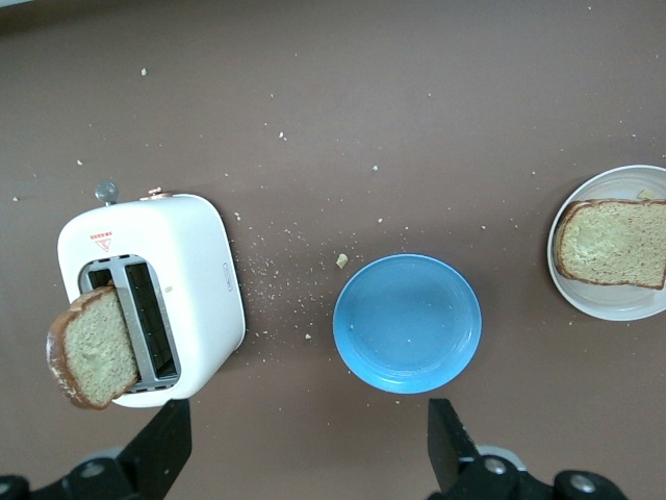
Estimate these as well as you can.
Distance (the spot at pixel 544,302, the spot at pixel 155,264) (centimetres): 48.9
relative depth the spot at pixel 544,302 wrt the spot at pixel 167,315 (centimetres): 12.8
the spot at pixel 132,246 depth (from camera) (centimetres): 40.4
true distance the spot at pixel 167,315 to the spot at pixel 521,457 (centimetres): 53.6
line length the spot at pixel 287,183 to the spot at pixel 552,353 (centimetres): 43.3
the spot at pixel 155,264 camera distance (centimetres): 40.4
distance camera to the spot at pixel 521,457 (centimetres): 58.9
